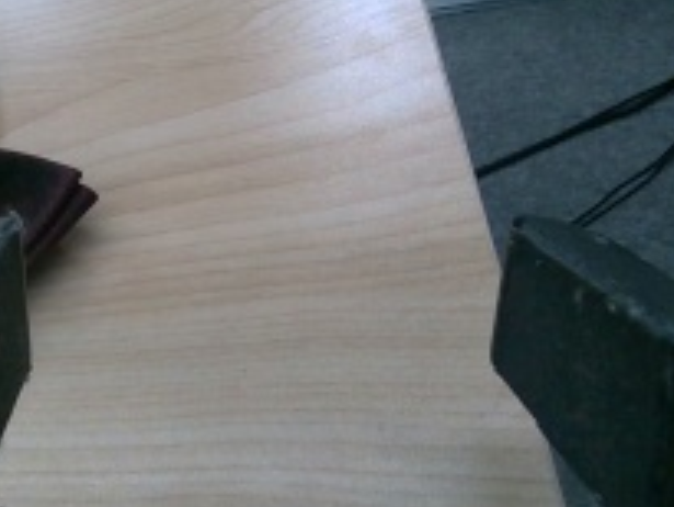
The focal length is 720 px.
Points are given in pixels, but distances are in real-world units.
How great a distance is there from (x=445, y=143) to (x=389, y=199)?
2.1 cm

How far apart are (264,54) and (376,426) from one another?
116mm

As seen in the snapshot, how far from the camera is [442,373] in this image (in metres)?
0.14

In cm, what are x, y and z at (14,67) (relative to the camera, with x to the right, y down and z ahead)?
(-10.4, -6.0, 21.5)

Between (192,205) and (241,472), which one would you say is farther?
(192,205)

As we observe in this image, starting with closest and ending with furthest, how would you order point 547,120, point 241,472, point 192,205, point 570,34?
point 241,472
point 192,205
point 547,120
point 570,34

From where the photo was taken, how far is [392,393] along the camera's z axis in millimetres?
137

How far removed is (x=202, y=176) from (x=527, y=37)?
3.746ft

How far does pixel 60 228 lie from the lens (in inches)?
6.26

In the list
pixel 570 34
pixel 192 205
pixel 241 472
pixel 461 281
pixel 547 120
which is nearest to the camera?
pixel 241 472

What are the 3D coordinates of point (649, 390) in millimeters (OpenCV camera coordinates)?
(30, 13, 77)

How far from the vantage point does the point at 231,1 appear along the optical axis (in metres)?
0.22

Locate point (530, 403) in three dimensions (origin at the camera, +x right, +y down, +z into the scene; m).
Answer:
(0.024, 0.019, 0.096)

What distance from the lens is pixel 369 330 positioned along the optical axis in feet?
0.48

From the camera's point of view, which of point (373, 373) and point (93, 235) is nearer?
point (373, 373)

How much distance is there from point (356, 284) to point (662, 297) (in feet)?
0.25

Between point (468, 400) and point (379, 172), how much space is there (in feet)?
0.19

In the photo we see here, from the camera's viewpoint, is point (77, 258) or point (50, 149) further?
point (50, 149)

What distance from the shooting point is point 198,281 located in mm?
156

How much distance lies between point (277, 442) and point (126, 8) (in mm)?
163

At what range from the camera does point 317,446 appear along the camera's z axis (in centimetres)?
13.1

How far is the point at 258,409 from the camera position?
0.447ft

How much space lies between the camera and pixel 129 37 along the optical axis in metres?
0.22
